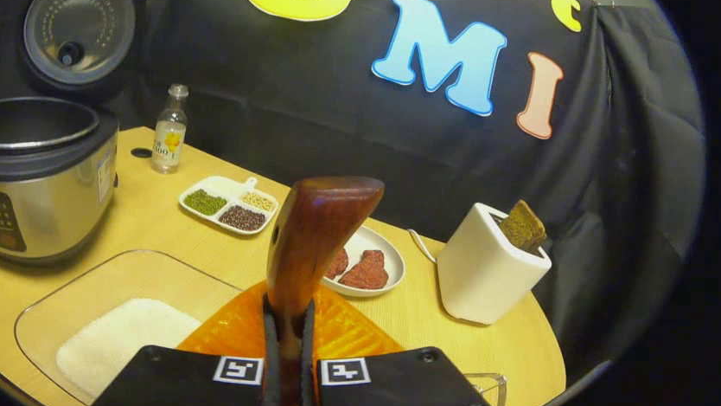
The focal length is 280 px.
Query: distance camera the point at x=173, y=125
A. 31.8 inches
B. 16.0 inches
Result: B
Query: How far back from the lens is the point at x=227, y=273?
A. 12.8 inches
B. 7.0 inches
Result: A
Query: How much greater is the camera distance to the point at x=80, y=37 than to the point at x=327, y=183?
A. 0.9 inches
B. 1.5 inches
C. 2.5 inches
Result: C
Query: The point at x=422, y=8 to the point at x=173, y=125, how far?
A. 44.8 inches
B. 28.5 inches
Result: B
Query: Find the distance between the point at x=479, y=112 and the camera.
A. 16.6 inches
B. 28.2 inches
Result: B
Query: Roughly how far is the point at x=479, y=112 from the point at x=327, y=183 in the actual scene?
A. 50.0 inches
B. 11.3 inches
C. 18.6 inches
D. 30.5 inches
Result: D
Query: Camera distance of the point at x=417, y=351?
A. 2.0 inches
B. 1.3 inches
C. 0.8 inches
D. 3.2 inches
Result: D
Query: distance camera the point at x=422, y=8
A. 2.8 inches
B. 11.3 inches
C. 23.0 inches
D. 5.6 inches
Result: C
